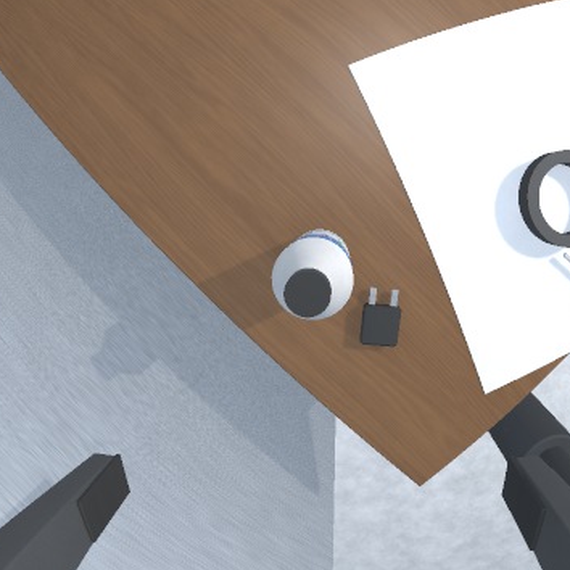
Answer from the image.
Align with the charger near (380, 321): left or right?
Easy: right.
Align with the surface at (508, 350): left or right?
Easy: right.
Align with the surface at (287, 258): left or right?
Easy: left.
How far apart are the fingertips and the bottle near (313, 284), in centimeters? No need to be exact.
It's 17 centimeters.
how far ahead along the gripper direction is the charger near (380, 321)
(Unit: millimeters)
It's 328 millimeters.
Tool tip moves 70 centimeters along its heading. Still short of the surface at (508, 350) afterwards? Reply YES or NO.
NO
